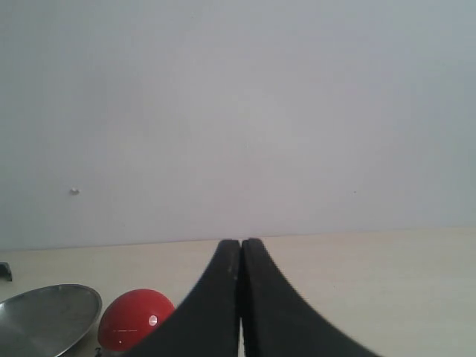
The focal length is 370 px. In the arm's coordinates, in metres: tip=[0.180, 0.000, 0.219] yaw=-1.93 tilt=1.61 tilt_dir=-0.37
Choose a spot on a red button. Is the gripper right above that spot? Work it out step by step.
Red button: pixel (134, 319)
Going straight down, the gripper lands: below the image
Offset right in the image ≈ -0.137 m
Offset up in the image ≈ 0.237 m
Image right, in the arm's axes = (cos(yaw), sin(yaw)) = (cos(-1.93), sin(-1.93)) = (-0.352, -0.936)
Image up, in the arm's axes = (-sin(yaw), cos(yaw)) = (0.936, -0.352)
Move = offset right * image right + offset up * image up = -0.137 * (-0.352, -0.936) + 0.237 * (0.936, -0.352) = (0.270, 0.045) m
Goal = tip + move = (0.180, 0.000) + (0.270, 0.045) = (0.450, 0.045) m
Distance to move = sqrt(0.270^2 + 0.045^2) = 0.274 m
Lined up (within 0.02 m)? 0.274 >= 0.02, so no
